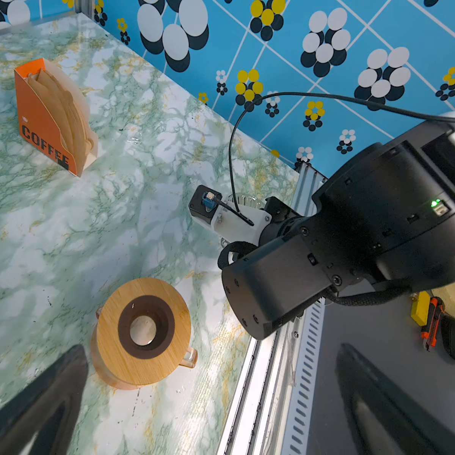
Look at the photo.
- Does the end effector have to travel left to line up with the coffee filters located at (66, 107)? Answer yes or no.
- Yes.
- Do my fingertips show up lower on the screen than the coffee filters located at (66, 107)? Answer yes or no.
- Yes.
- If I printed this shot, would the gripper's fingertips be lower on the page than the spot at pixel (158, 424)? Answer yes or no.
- No.
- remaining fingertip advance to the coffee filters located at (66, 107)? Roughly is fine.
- 0.35m.
